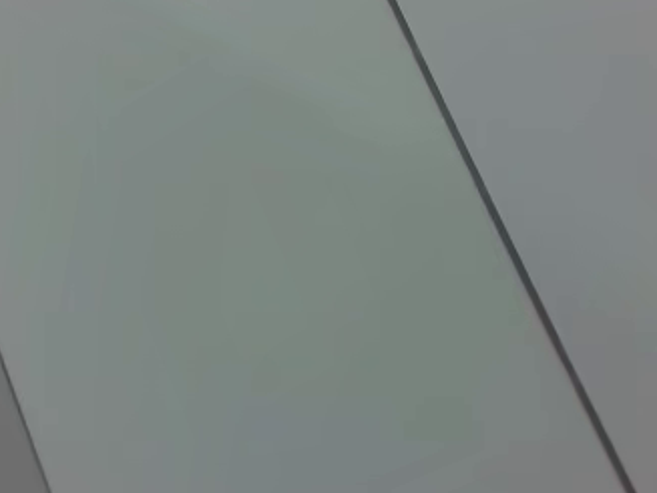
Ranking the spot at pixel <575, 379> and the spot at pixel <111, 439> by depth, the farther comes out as the spot at pixel <111, 439>.
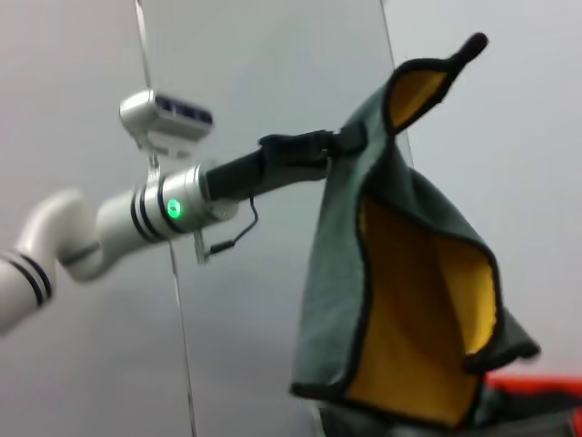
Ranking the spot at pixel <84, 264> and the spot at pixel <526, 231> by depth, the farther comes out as the spot at pixel <526, 231>.
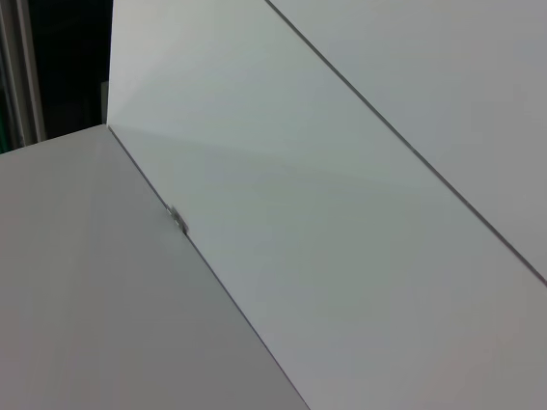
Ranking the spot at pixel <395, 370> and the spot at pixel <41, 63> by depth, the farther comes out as the spot at pixel <41, 63>.
